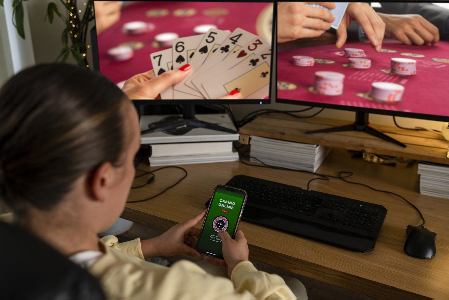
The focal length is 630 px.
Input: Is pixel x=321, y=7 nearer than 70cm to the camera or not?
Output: No.
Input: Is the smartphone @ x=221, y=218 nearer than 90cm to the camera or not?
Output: No.
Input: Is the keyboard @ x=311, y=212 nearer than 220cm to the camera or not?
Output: Yes.
